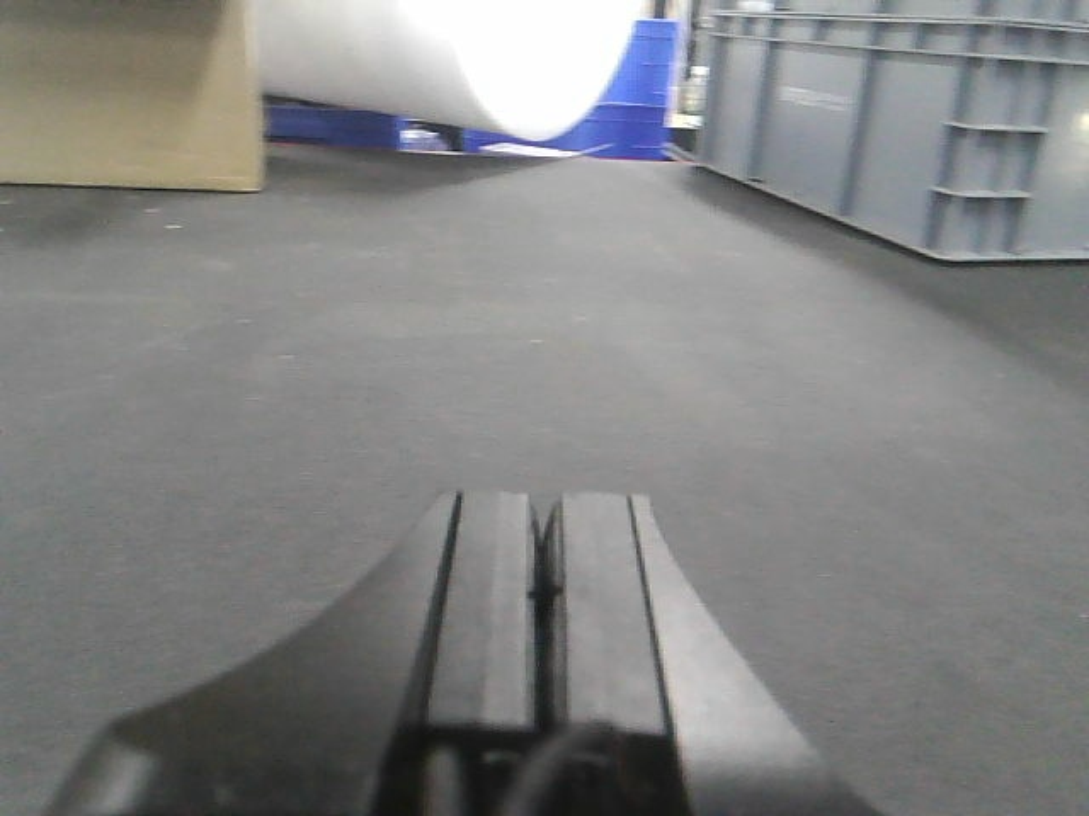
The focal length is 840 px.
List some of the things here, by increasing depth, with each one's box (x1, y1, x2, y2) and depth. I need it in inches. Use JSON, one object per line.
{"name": "gray plastic crate", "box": [698, 12, 1089, 260], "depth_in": 32.1}
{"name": "cardboard box", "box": [0, 0, 264, 190], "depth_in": 35.5}
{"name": "white cylindrical roll", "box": [255, 0, 643, 139], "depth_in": 43.5}
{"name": "blue plastic crate", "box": [265, 104, 405, 150], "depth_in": 50.0}
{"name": "blue plastic crate", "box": [602, 19, 677, 105], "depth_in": 61.3}
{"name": "blue plastic crate", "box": [463, 102, 667, 160], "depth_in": 62.4}

